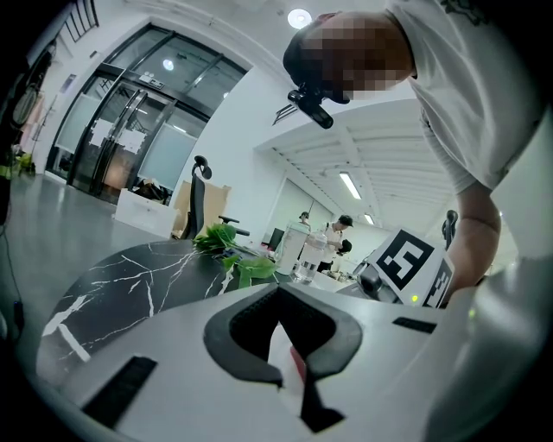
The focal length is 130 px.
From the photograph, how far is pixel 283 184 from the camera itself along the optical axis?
3.772 meters

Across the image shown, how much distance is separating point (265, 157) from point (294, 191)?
60.14 inches

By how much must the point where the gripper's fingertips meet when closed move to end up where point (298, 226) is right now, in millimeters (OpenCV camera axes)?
(69, -31, 342)

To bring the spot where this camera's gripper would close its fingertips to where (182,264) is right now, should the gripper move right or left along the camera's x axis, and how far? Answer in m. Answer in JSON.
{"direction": "left", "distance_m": 0.229}

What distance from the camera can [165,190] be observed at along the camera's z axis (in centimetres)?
230.1

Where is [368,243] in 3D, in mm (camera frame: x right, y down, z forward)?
(4280, 1102, 5286)

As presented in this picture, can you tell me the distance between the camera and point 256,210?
336.3 cm

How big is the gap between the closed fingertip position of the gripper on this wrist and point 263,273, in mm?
245

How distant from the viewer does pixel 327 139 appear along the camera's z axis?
6.815 feet

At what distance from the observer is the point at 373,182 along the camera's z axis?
2646 millimetres

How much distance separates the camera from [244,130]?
271.2cm

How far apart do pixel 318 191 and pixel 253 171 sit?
271.3 cm

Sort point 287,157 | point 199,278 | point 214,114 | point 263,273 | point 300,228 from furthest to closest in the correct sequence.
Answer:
1. point 287,157
2. point 214,114
3. point 300,228
4. point 263,273
5. point 199,278

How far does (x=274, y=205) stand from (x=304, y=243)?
3.231m

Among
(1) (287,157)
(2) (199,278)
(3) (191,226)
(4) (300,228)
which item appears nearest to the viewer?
(2) (199,278)

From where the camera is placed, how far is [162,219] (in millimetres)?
1740

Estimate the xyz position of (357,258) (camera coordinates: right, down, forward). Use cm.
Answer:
(379.5, 180.8, 543.1)

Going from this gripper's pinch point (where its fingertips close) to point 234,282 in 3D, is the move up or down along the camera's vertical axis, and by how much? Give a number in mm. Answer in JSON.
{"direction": "down", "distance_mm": 95}

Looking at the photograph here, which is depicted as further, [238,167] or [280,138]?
[238,167]

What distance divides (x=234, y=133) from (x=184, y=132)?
1.162m

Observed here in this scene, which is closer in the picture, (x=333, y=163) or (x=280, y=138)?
(x=280, y=138)

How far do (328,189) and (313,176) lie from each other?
2.905 ft

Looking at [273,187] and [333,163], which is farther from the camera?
[273,187]

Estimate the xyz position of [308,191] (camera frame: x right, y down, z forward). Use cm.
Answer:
(110.0, -102.8, 443.9)

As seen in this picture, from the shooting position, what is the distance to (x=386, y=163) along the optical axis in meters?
1.881

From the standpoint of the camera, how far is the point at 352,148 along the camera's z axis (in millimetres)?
1865

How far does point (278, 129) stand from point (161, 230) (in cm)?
284.8
